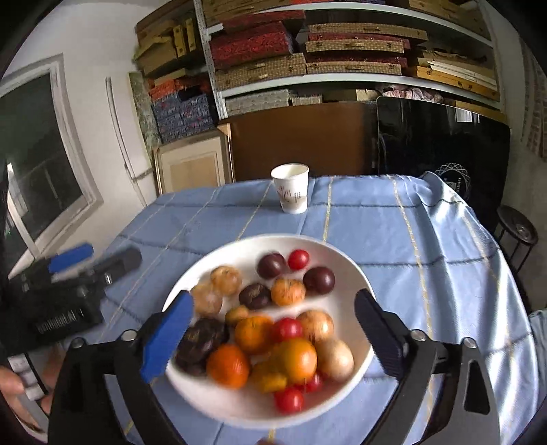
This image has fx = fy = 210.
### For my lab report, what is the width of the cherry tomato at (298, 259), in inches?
1.2 in.

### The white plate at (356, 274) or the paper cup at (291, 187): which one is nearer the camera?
The white plate.

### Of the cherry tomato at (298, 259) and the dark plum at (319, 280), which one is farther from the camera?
The cherry tomato.

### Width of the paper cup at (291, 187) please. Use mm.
63 mm.

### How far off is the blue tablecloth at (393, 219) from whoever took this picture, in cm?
35.8 cm.

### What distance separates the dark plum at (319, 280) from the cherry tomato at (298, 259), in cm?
5.6 cm.

